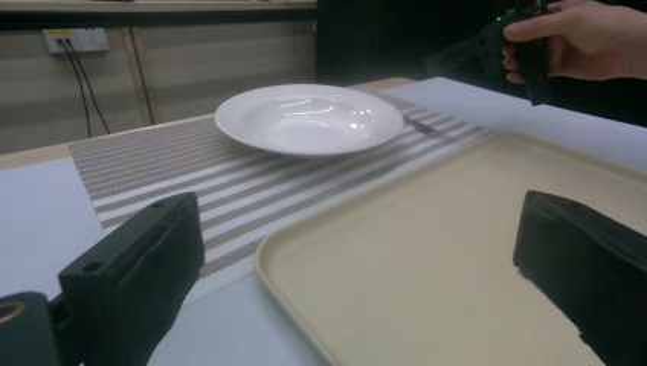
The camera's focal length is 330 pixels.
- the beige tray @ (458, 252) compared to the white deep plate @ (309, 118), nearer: beige tray
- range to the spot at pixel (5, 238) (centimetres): 23.7
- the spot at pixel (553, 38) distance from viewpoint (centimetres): 35.6
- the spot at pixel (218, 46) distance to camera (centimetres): 147.4
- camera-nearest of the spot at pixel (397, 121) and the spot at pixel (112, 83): spot at pixel (397, 121)
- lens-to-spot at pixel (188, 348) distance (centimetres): 17.5
